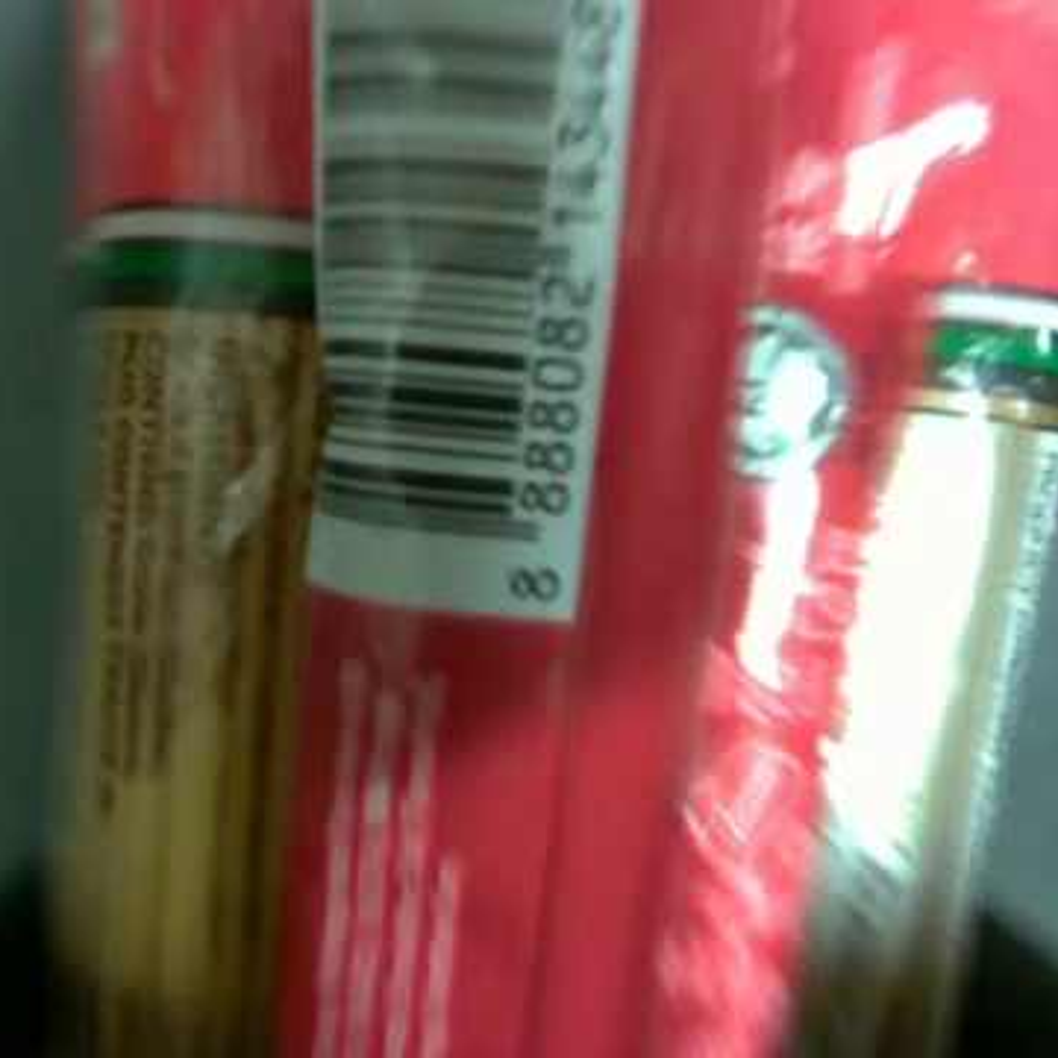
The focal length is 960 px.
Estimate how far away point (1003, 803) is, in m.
0.100
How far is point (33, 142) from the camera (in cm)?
9.0
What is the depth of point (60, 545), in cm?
9.5
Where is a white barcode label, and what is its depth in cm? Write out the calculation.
Pixel: (442, 518)
Opposite edges: (322, 293), (610, 311)
Size in pixels = √((610 − 322)² + (311 − 293)²) = 289 px
True size ≈ 1.7 cm
Depth = focal length × true size / size in pixels = 960 × 1.7 / 289 = 5.6 cm
